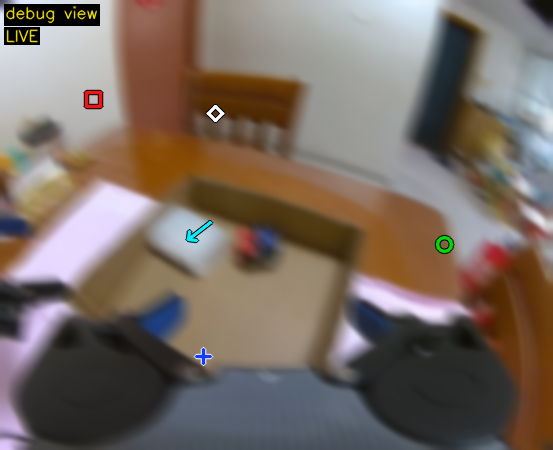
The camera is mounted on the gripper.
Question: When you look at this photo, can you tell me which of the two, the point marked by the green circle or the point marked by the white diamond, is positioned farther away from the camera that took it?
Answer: The point marked by the white diamond

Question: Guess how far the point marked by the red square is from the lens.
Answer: 1.01 metres

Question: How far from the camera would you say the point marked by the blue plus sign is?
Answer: 0.24 metres

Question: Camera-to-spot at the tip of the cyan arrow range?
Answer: 0.29 metres

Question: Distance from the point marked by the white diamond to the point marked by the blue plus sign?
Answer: 0.73 metres

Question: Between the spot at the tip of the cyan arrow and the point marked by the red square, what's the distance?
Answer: 1.34 metres

